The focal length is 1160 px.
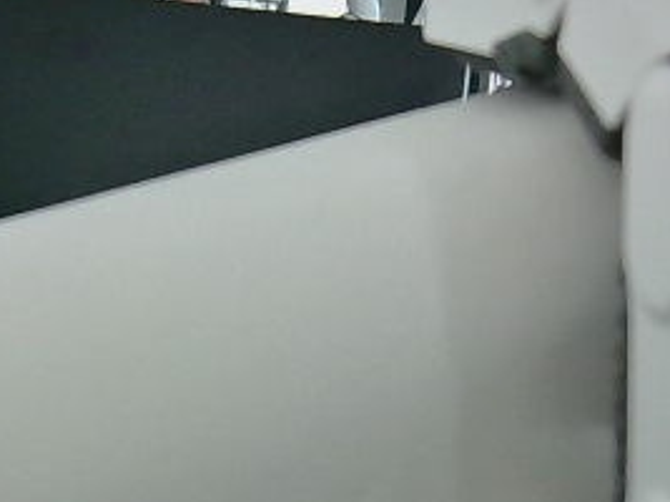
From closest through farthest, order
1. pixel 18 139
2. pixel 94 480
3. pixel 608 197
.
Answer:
1. pixel 608 197
2. pixel 94 480
3. pixel 18 139

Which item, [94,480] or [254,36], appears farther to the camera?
[254,36]

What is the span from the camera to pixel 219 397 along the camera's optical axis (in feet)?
0.336

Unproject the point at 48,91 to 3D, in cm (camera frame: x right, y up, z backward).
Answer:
(-15.7, 8.7, -64.8)

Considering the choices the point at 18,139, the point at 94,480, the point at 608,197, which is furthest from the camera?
the point at 18,139

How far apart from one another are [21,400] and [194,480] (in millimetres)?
22

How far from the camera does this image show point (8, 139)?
642 mm

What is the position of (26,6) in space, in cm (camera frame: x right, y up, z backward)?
(-17.1, 13.5, -66.0)

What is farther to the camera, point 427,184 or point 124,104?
point 124,104

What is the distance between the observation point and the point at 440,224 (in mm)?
104

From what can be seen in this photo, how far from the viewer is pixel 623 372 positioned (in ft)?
0.325

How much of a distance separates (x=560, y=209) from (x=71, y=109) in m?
0.573

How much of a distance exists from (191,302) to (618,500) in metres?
0.042

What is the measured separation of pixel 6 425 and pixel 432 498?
0.160 ft

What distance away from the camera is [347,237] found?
10.6cm

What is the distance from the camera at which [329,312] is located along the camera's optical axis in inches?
4.05

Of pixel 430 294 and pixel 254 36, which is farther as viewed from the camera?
pixel 254 36

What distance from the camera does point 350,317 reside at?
10.2cm

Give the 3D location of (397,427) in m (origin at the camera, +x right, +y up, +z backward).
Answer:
(0.005, -0.015, -0.100)

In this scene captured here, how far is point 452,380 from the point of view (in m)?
0.100

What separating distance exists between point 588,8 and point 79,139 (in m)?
0.557

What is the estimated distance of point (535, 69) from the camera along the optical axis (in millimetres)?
125

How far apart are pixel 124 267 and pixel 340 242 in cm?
2.8
